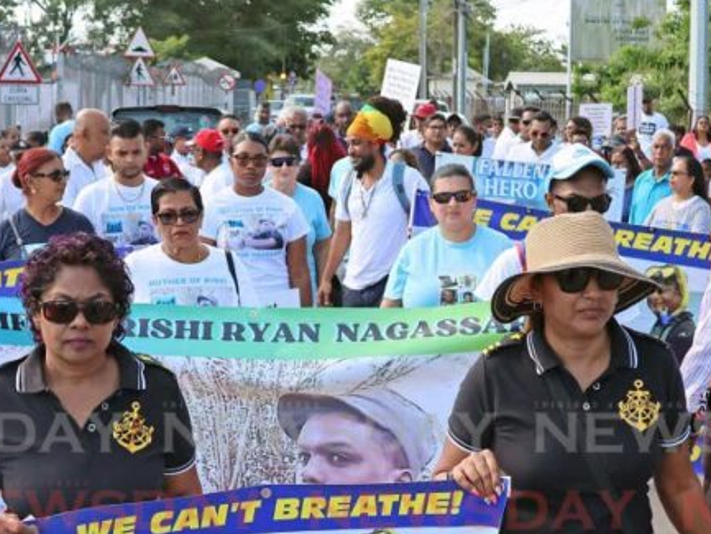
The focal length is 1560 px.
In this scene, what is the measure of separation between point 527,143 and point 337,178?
21.0 feet

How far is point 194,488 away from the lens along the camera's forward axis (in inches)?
164

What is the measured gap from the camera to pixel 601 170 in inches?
255

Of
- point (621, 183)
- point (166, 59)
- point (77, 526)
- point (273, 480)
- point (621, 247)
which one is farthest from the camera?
point (166, 59)

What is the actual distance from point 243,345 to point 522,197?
28.3 ft

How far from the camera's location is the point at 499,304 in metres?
4.05

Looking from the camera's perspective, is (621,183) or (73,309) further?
(621,183)

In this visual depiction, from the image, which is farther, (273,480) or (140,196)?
(140,196)

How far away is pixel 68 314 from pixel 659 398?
1.48m

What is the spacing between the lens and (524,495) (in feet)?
12.6

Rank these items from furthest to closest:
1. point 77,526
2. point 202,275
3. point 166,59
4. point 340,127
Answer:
point 166,59, point 340,127, point 202,275, point 77,526

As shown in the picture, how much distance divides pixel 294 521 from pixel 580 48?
254 ft

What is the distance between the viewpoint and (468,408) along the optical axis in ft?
12.8

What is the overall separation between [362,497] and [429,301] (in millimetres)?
3044

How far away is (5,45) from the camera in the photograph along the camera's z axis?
83.9 feet

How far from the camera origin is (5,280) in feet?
24.7

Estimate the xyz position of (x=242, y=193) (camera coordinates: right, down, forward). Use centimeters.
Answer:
(-65, -42, 899)

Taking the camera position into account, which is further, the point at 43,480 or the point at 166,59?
the point at 166,59

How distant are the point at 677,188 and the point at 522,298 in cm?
765

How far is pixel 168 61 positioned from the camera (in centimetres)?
4223

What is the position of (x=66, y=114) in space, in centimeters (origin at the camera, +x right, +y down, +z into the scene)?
(-389, -205, 2133)

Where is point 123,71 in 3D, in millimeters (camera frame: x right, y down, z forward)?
(-5714, -4812, 39174)

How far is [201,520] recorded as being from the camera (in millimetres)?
3980
